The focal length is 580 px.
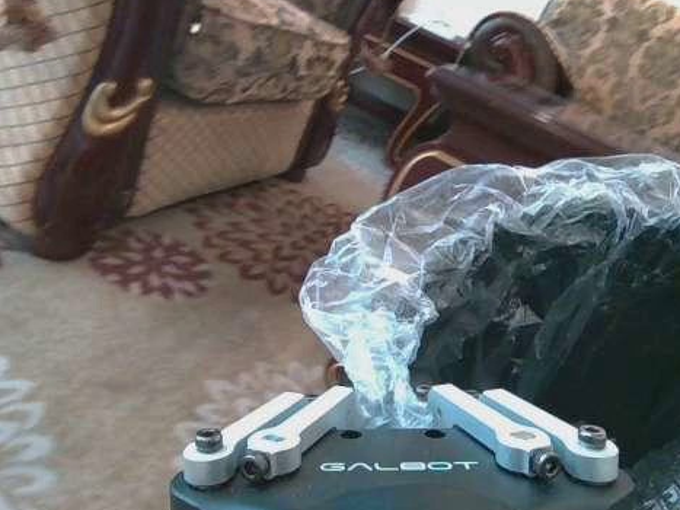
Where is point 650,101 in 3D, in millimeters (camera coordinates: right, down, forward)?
(1203, -595, 2179)

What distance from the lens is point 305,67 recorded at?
1159 millimetres

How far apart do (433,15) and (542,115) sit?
2.240 metres

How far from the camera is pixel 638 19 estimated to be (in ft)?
7.120

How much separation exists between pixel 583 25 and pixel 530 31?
0.615 metres

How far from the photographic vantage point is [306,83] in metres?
1.220

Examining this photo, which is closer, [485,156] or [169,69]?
[485,156]

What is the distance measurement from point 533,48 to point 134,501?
1695 millimetres

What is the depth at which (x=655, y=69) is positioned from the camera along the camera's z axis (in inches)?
85.18

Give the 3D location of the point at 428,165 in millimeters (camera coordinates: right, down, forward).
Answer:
(119, -119, 763)

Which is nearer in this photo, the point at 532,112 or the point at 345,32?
the point at 532,112

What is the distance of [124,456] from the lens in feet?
2.180

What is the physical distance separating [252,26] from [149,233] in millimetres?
432

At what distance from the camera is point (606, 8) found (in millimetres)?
2199

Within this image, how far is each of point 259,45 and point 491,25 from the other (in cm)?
109.1

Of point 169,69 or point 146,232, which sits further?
point 146,232

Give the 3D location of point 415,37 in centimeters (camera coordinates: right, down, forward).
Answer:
(26.7, -76.6, 200.0)

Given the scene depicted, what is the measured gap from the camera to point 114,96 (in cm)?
81.9

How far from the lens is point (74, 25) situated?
757 millimetres

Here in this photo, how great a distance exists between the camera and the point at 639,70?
7.154ft

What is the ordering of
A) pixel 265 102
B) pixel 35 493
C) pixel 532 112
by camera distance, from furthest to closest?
1. pixel 265 102
2. pixel 532 112
3. pixel 35 493

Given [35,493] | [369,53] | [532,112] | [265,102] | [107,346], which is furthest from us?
[369,53]

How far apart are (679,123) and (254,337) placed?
1.985m
